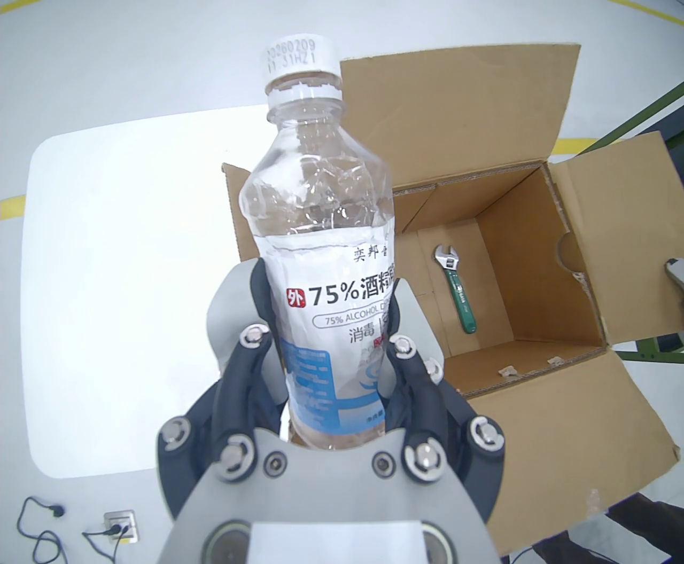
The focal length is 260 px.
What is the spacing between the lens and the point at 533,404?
239mm

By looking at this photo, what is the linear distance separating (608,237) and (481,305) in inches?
7.24

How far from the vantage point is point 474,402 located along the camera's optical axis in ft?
0.785

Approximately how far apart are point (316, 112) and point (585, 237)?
35.5 centimetres

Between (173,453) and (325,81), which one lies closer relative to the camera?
(173,453)

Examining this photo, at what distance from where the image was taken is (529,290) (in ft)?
1.148

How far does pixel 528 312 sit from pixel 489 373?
0.137m

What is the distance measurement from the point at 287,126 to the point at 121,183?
496 millimetres

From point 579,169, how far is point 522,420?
11.51 inches

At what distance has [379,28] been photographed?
1.341 metres

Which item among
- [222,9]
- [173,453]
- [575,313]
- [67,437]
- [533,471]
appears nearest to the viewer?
[173,453]

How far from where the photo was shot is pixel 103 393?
0.370 metres

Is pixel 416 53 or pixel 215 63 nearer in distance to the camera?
pixel 416 53

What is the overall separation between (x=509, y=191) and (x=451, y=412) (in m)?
0.390

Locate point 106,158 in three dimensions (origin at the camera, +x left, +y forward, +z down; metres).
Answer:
(0.405, 0.429, -0.224)

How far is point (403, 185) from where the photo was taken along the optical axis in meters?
0.293

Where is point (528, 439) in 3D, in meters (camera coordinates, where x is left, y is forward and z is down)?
(-0.178, 0.220, 0.142)

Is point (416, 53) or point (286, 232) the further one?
point (416, 53)

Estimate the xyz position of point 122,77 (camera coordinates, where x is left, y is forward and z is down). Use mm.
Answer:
(1013, 1114, -993)

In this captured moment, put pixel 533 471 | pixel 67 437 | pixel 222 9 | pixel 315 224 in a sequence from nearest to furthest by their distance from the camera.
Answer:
pixel 315 224 → pixel 533 471 → pixel 67 437 → pixel 222 9

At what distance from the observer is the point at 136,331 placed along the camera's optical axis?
0.390m

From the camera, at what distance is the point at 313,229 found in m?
0.090

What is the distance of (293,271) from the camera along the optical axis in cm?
9.7
